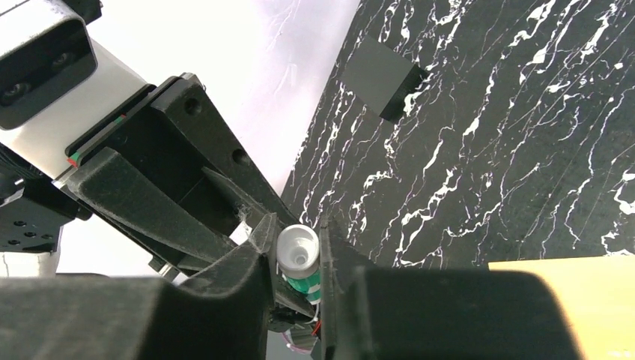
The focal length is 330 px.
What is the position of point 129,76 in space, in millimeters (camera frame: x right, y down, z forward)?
(-87, -49, 149)

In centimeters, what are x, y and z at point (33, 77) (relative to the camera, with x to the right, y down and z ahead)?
(-9.9, -3.7, 11.1)

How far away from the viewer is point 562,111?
36.4 cm

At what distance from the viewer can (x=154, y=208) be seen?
140 mm

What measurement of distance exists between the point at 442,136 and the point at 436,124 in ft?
0.073

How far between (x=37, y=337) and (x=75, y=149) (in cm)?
13.4

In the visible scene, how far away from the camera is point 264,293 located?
7.7cm

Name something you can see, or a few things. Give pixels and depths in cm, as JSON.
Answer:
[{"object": "flat dark block", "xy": [382, 79], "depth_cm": 56.6}]

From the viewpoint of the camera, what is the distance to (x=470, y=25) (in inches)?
18.81

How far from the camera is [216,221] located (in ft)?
0.640

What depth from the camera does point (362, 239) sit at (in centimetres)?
56.1

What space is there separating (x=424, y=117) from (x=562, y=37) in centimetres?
19.2

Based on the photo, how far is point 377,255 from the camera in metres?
0.527

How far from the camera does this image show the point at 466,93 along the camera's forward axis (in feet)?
1.512

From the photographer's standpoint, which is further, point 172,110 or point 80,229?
point 80,229

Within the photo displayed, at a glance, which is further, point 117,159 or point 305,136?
point 305,136

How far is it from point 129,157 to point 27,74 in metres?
0.046

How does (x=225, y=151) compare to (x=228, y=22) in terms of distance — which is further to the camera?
(x=228, y=22)
